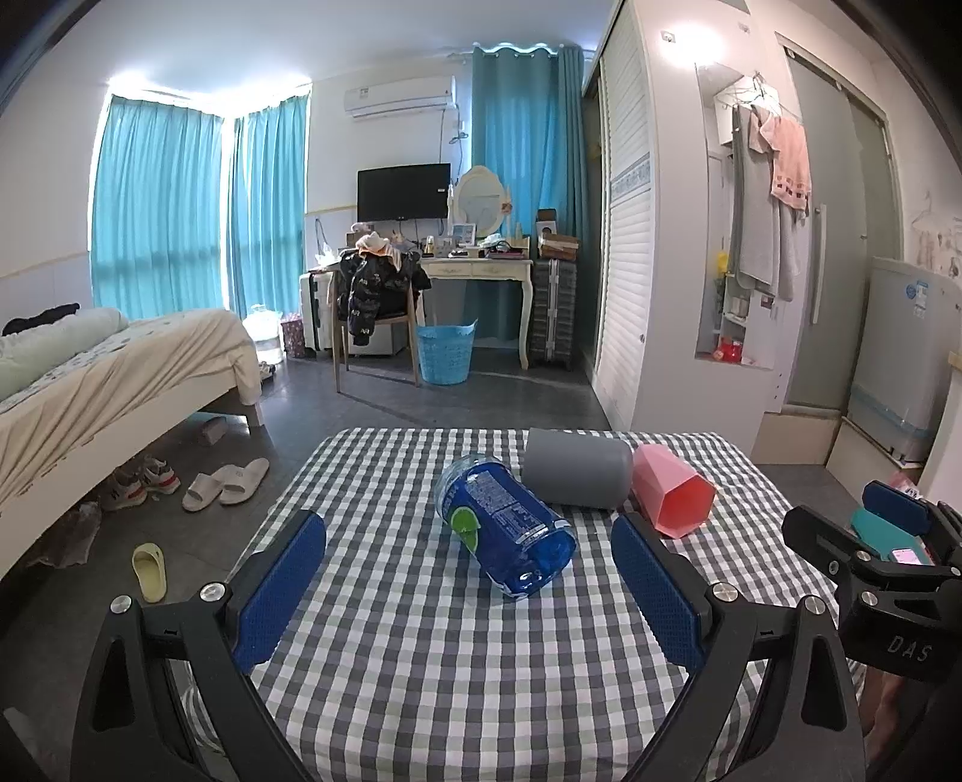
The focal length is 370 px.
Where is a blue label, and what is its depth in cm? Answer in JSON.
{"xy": [505, 530], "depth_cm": 23.6}
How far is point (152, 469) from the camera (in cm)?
103.6
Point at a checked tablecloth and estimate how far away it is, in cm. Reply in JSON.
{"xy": [421, 662], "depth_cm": 19.6}
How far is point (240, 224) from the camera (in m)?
2.741
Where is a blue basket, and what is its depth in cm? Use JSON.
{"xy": [445, 355], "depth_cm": 203.5}
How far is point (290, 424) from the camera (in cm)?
162.9
